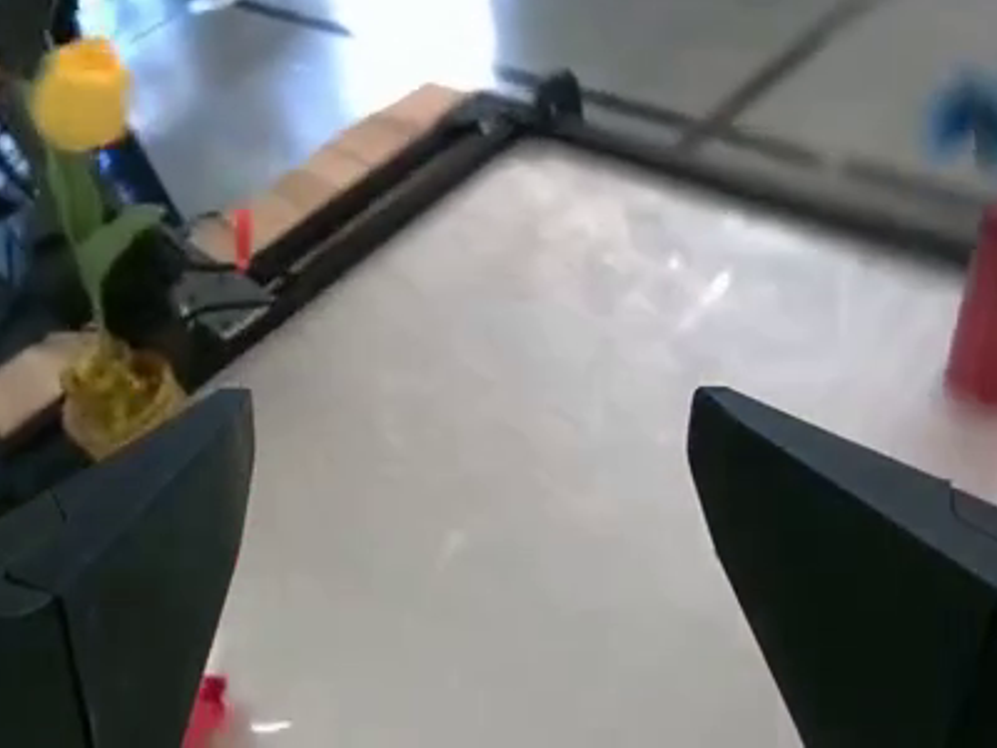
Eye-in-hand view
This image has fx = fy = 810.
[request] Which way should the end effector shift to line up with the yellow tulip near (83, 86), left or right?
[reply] left
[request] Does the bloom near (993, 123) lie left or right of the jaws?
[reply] right
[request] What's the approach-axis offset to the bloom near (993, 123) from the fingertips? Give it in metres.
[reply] 0.124 metres
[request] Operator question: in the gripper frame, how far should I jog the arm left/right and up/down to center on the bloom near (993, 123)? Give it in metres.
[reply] 0.146 metres right / 0.022 metres up
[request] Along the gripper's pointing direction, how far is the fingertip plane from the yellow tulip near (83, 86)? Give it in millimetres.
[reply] 232 millimetres
